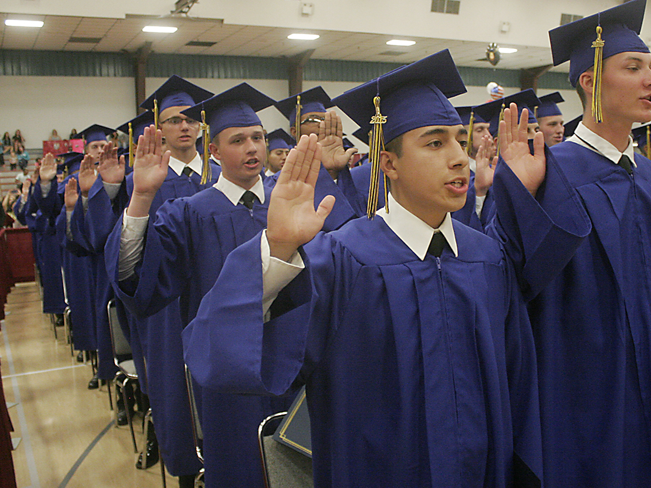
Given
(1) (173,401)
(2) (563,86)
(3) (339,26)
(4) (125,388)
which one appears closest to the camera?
(1) (173,401)

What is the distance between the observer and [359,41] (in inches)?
685

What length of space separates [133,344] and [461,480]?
9.95 ft

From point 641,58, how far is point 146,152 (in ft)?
7.13

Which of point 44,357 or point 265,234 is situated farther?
point 44,357

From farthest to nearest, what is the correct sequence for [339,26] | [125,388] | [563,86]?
[563,86]
[339,26]
[125,388]

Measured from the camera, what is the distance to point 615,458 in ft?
7.03

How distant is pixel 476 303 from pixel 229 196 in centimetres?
176

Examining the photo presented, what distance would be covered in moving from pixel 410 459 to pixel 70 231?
14.2ft

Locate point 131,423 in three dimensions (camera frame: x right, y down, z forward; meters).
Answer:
(-1.37, 1.28, 4.47)

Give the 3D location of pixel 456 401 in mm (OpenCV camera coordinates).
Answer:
(374, 448, 1742)

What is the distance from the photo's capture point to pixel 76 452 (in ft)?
15.5

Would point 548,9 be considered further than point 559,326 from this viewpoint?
Yes

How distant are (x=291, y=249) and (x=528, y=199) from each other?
0.82 m

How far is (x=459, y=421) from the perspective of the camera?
1.73 meters

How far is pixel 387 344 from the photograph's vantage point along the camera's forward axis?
70.5 inches

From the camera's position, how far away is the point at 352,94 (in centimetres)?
197

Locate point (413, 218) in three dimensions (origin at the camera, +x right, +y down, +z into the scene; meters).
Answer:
(0.27, -0.08, 1.88)

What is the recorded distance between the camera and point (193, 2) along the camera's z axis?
13017 millimetres

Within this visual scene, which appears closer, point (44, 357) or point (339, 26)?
point (44, 357)

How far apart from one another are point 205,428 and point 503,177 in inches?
70.2

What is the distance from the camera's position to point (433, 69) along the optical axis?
1.95 metres

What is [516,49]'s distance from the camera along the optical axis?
1839 cm
